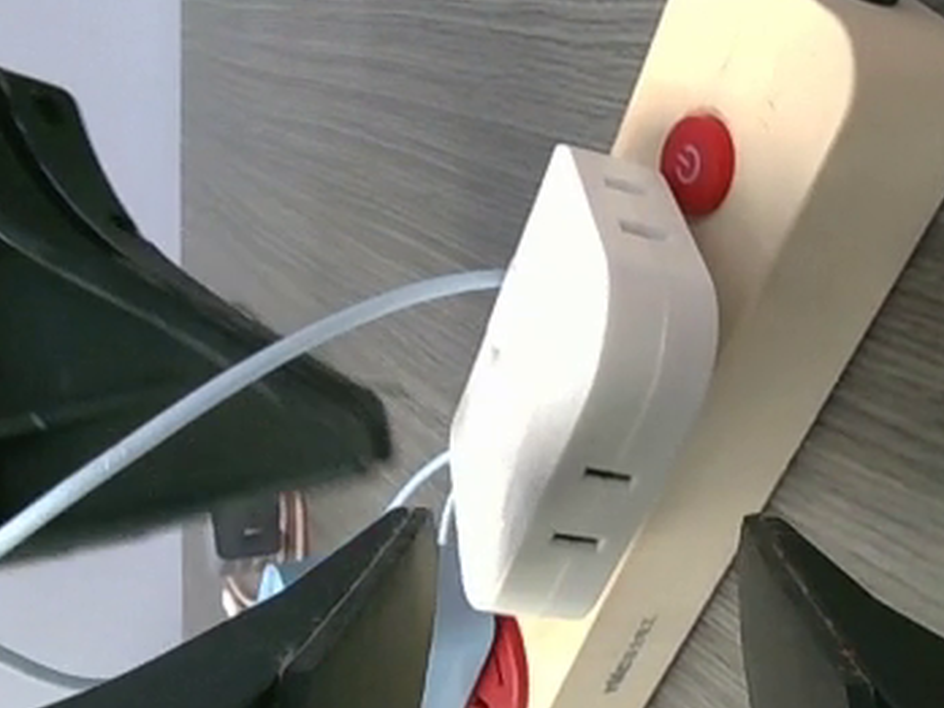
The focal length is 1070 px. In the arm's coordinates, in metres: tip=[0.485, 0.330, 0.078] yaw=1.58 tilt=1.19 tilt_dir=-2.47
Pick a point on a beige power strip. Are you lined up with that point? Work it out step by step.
Beige power strip: pixel (855, 104)
Where the gripper would land if it went straight down: (583, 531)
Offset right in the picture ≈ 0.026 m
Offset up in the picture ≈ 0.058 m
Picture right, in the arm's axes = (cos(yaw), sin(yaw)) = (cos(1.58), sin(1.58)) = (-0.009, 1.000)
Picture up, in the arm's axes = (-sin(yaw), cos(yaw)) = (-1.000, -0.009)
Move = offset right × picture right + offset up × picture up = 0.026 × (-0.009, 1.000) + 0.058 × (-1.000, -0.009) = (-0.058, 0.025) m
Target = tip + move = (0.485, 0.330) + (-0.058, 0.025) = (0.427, 0.355) m
Distance to move = √((-0.058)² + 0.025²) = 0.063 m
Lined up (within 0.02 m)? 0.063 ≥ 0.02, so no
